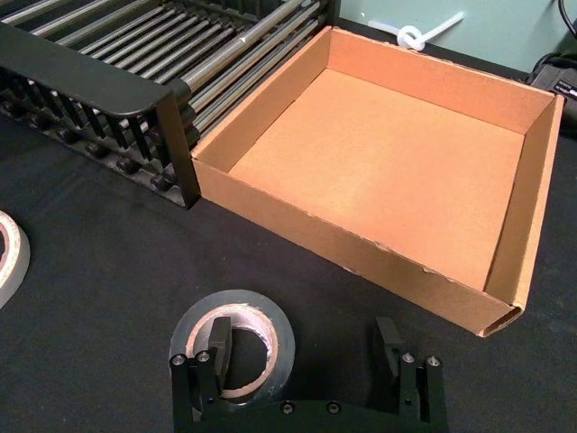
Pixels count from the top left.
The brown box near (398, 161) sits 0.275 metres from the camera.
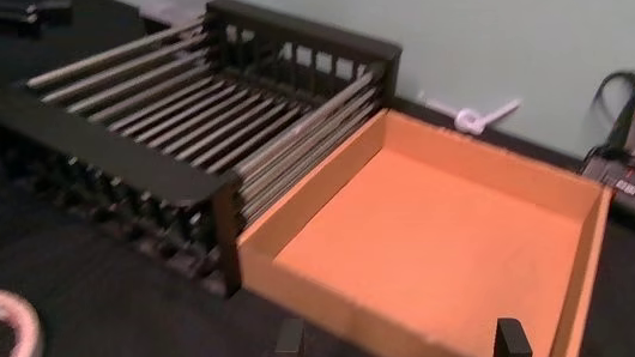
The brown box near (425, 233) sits 0.362 metres from the camera.
